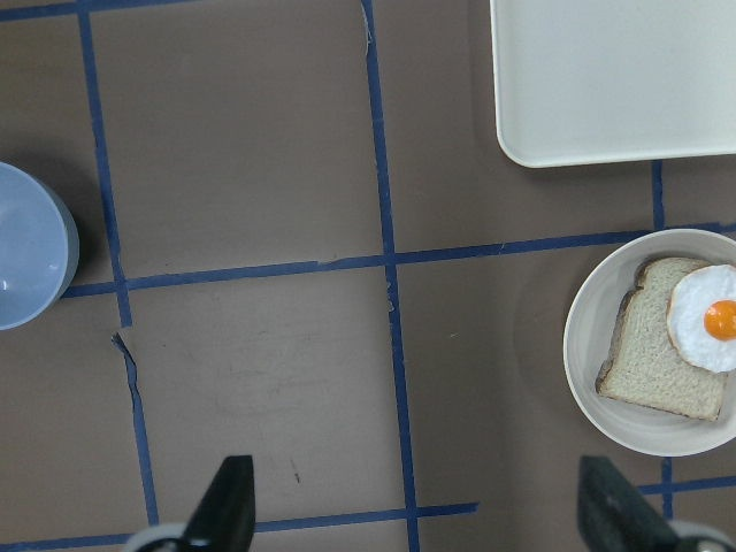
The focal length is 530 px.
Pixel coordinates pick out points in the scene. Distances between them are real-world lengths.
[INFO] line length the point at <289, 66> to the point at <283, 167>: 8.6 centimeters
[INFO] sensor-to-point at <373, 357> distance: 48.4 centimeters
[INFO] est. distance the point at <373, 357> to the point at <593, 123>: 28.1 centimeters
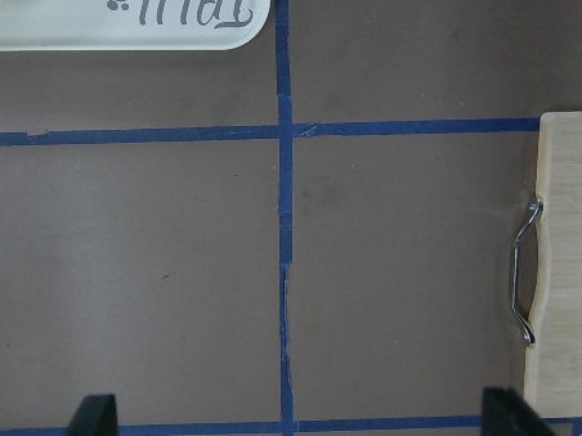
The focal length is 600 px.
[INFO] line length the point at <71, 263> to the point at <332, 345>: 21.4 centimeters
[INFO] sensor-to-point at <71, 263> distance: 45.0 centimeters
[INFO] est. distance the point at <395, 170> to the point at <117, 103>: 21.3 centimeters
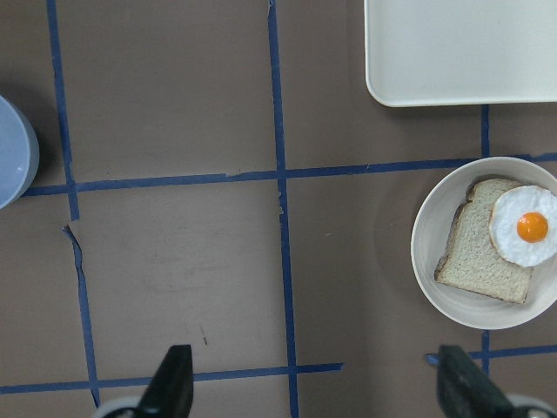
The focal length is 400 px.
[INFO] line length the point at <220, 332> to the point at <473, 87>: 41.1 centimeters
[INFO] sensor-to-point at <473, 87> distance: 46.2 centimeters
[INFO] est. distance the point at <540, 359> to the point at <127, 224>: 53.4 centimeters
